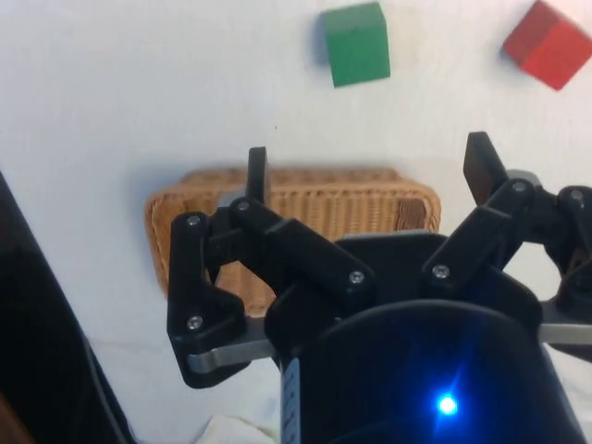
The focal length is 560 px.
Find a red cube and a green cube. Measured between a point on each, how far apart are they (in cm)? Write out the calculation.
Red cube: at (551, 44), depth ~ 47.3 cm
Green cube: at (357, 44), depth ~ 47.1 cm
Offset across the image ~ 16.2 cm
Depth offset = 47.3 - 47.1 = 0.2 cm
Straight-line distance = sqrt(offset across the image**2 + depth offset**2) = sqrt(16.2**2 + 0.2**2) = 16.2 cm
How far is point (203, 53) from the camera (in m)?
0.520
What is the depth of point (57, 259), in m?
0.679
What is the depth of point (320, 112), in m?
0.562
